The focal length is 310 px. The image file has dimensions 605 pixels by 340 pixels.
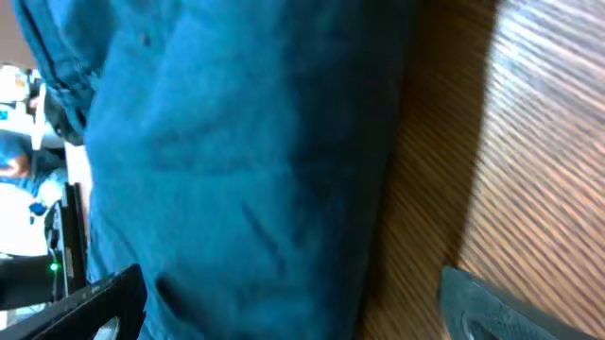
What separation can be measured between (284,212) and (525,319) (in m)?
0.059

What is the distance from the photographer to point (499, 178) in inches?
3.59

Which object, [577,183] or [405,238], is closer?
[577,183]

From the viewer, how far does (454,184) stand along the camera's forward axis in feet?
0.327

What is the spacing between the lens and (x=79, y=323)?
0.066 m

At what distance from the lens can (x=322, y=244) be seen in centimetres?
8.8

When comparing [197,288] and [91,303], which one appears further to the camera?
[197,288]

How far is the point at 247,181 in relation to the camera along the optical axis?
0.289ft

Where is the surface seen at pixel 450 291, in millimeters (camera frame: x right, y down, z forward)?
(45, 37, 91)

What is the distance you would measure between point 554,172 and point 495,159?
0.014 m

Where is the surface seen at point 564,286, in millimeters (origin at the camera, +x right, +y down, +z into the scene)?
(70, 31, 80)

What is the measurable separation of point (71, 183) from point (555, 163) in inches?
24.40

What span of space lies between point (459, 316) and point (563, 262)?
0.100ft

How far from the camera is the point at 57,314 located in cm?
6.2

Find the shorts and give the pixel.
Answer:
[237,161]

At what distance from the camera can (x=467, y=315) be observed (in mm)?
83

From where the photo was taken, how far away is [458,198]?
99 mm
